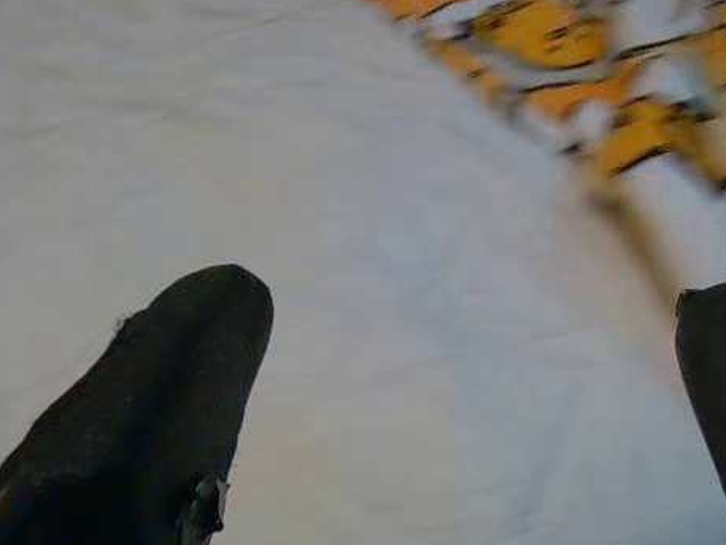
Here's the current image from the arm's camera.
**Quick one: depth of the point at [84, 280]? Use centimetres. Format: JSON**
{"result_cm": 39.9}

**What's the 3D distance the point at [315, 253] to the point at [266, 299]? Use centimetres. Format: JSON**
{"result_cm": 29.0}

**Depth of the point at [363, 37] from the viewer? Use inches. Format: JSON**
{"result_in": 23.9}

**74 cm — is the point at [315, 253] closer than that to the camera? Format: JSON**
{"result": true}

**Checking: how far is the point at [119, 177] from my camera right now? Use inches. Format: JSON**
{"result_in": 18.8}

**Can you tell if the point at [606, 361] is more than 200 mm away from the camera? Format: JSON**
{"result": true}

